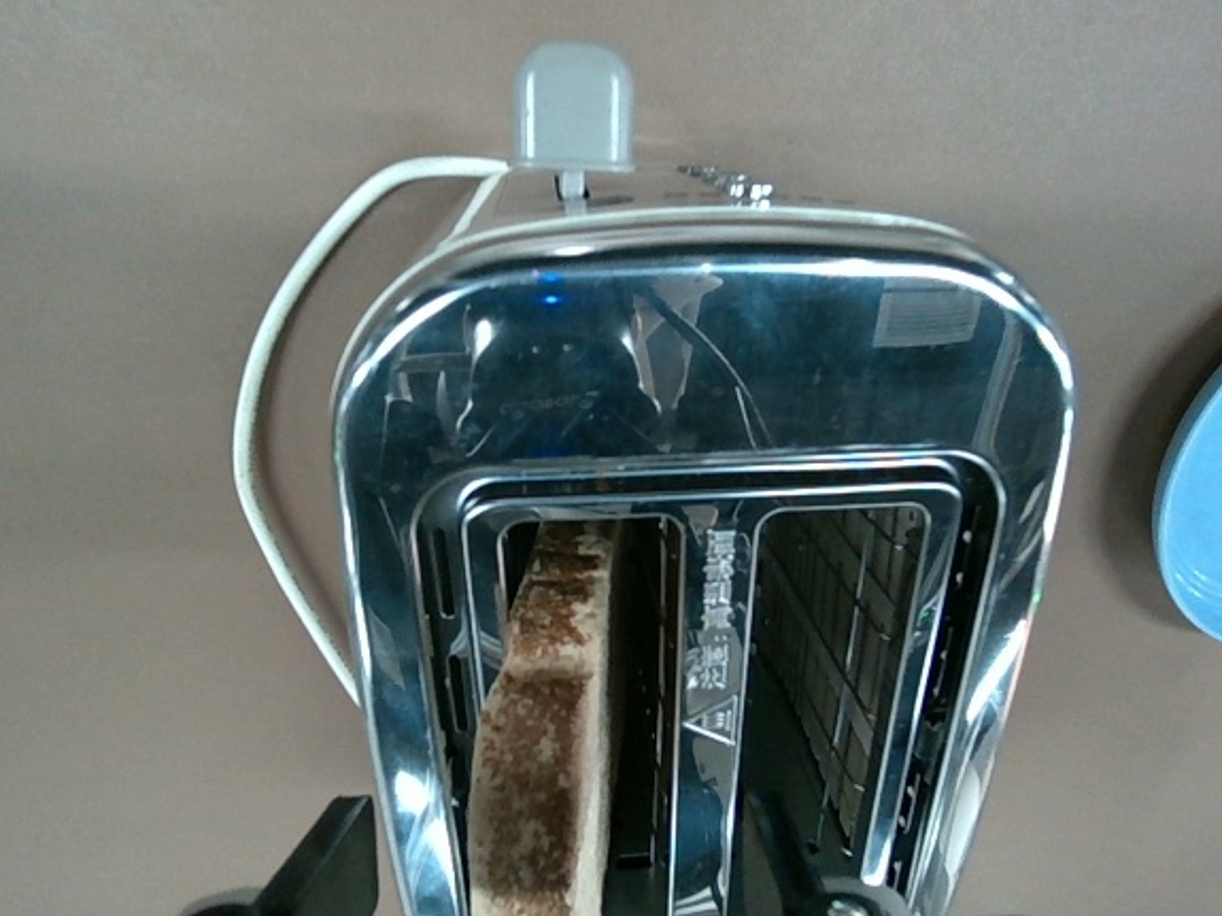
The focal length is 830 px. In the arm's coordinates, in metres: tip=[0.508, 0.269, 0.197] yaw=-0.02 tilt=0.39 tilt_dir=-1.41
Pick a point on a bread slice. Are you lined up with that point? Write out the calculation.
Bread slice: pixel (549, 727)
Where the gripper would land: (562, 826)
Error right in the picture ≈ -0.002 m
Error up in the picture ≈ 0.027 m
Picture right, in the arm's axes = (cos(yaw), sin(yaw)) = (cos(-0.02), sin(-0.02)) = (1.000, -0.020)
Picture up, in the arm's axes = (-sin(yaw), cos(yaw)) = (0.020, 1.000)
Move = error right · picture right + error up · picture up = -0.002 · (1.000, -0.020) + 0.027 · (0.020, 1.000) = (-0.001, 0.027) m
Target = tip + move = (0.508, 0.269) + (-0.001, 0.027) = (0.507, 0.296) m
Distance to move = √((-0.001)² + 0.027²) = 0.027 m
Lined up (within 0.02 m)? 0.027 ≥ 0.02, so no
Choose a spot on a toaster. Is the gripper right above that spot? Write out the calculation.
Toaster: pixel (808, 398)
Where the gripper would land: (562, 826)
Error right in the picture ≈ 0.050 m
Error up in the picture ≈ 0.079 m
Picture right, in the arm's axes = (cos(yaw), sin(yaw)) = (cos(-0.02), sin(-0.02)) = (1.000, -0.020)
Picture up, in the arm's axes = (-sin(yaw), cos(yaw)) = (0.020, 1.000)
Move = error right · picture right + error up · picture up = 0.050 · (1.000, -0.020) + 0.079 · (0.020, 1.000) = (0.052, 0.078) m
Target = tip + move = (0.508, 0.269) + (0.052, 0.078) = (0.560, 0.347) m
Distance to move = √(0.052² + 0.078²) = 0.094 m
Lined up (within 0.02 m)? 0.094 ≥ 0.02, so no
